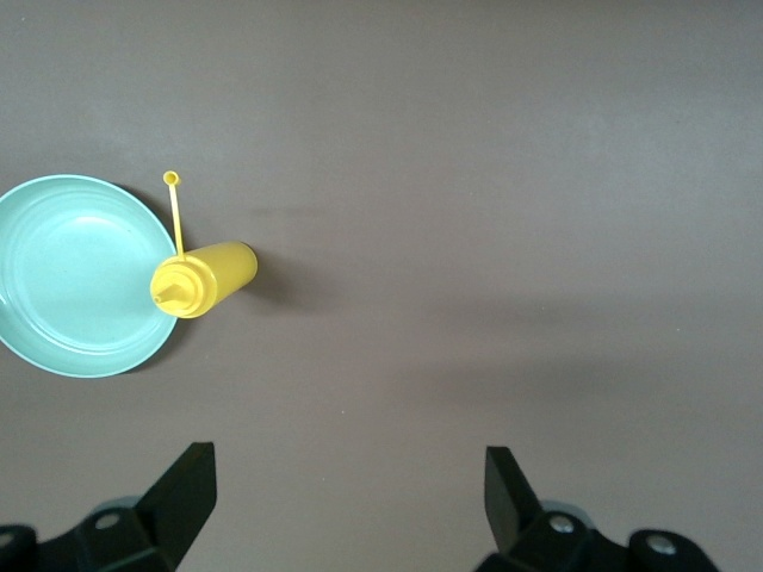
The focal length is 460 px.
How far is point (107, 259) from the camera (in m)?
0.459
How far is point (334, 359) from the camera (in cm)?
49.2
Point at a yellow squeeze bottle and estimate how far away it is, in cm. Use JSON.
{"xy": [192, 280], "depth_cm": 32.4}
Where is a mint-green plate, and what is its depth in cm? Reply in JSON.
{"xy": [84, 247], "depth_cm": 45.6}
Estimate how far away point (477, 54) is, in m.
0.449
